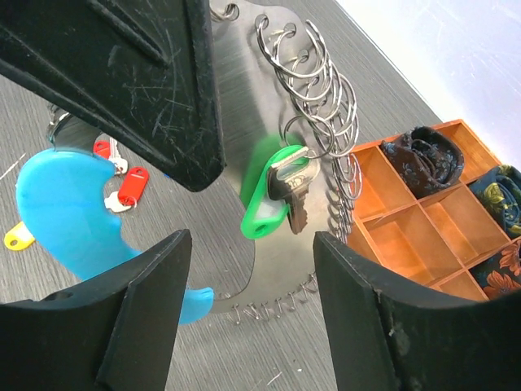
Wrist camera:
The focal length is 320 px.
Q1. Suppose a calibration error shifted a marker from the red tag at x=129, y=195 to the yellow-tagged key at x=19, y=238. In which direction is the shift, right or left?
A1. left

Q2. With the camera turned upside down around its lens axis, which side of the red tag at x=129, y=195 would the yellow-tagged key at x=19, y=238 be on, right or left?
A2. right

